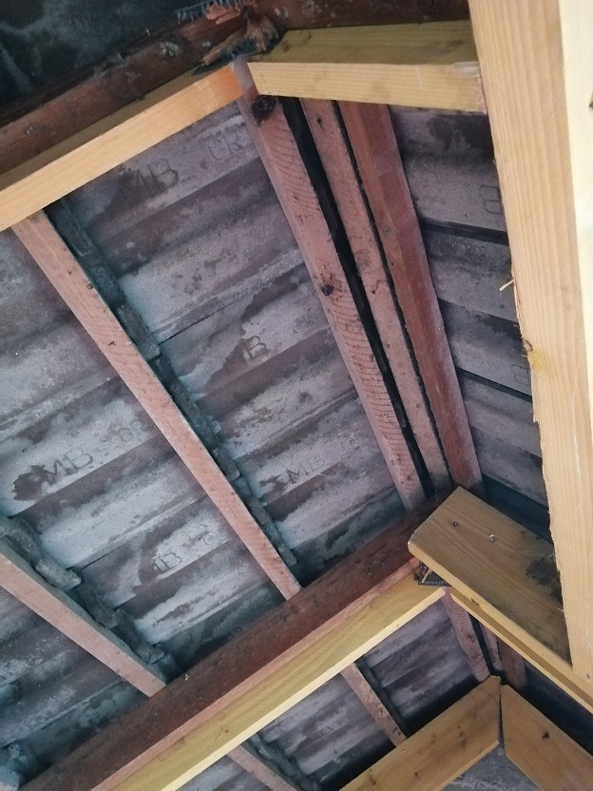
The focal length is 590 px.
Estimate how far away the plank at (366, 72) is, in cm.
54.2
